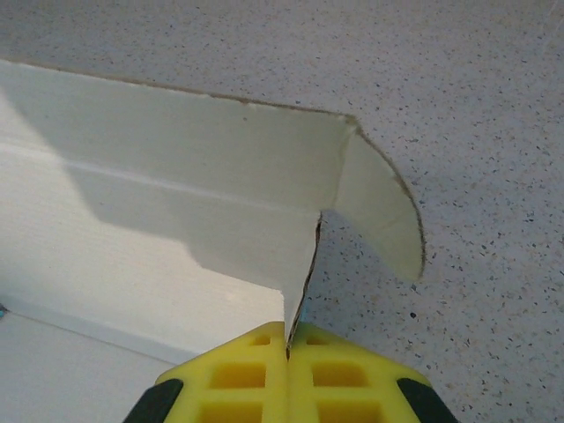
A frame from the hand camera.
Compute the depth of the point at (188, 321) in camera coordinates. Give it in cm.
15.9 cm
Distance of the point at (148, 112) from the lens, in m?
0.072 m
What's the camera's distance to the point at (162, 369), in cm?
20.4 cm
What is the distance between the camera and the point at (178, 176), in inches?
3.3 in
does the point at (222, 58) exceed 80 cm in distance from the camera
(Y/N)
N
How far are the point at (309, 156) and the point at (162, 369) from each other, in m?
0.188 m
